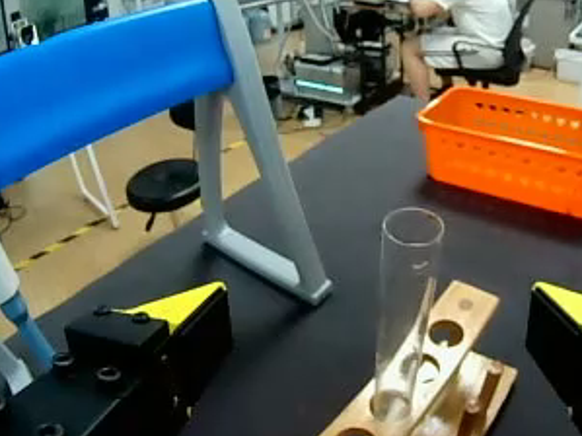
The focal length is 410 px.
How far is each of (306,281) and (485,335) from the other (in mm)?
165

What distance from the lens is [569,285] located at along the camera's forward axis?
1.096ft

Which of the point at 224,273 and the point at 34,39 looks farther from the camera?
the point at 34,39

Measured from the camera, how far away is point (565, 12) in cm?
270.4

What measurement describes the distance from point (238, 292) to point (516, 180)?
337 mm

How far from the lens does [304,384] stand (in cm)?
31.6

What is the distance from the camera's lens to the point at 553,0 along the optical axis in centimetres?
270.6

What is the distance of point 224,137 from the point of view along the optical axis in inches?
100.73

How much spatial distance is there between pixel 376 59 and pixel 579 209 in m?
2.399

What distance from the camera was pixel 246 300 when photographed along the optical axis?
0.399 meters

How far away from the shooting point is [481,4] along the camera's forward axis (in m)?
1.762

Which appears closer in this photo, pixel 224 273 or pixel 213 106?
pixel 213 106

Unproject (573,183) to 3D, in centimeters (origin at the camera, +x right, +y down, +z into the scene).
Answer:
(31.1, -2.7, 38.3)

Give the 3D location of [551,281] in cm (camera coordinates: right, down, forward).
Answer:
(24.9, 7.3, 34.6)

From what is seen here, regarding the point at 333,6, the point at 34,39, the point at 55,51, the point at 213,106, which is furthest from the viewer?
the point at 333,6

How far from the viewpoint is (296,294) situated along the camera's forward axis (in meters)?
0.389

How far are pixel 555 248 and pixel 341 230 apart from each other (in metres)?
0.240

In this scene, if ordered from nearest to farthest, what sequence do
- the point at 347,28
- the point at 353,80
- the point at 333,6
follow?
the point at 353,80
the point at 333,6
the point at 347,28

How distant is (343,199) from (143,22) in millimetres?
337

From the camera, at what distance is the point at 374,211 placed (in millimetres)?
488

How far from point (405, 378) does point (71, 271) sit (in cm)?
181.7

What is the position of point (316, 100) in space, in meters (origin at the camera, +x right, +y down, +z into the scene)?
(0.163, -0.793, 2.716)

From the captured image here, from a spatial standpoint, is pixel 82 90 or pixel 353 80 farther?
pixel 353 80
